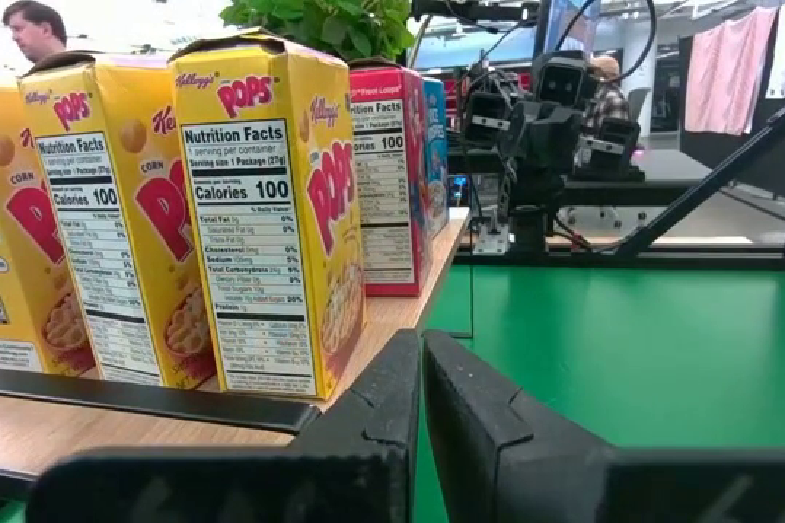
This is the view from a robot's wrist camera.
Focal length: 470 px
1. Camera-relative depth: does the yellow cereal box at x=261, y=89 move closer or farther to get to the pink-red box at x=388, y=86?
farther
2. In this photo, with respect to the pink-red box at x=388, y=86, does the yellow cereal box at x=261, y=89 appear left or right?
left
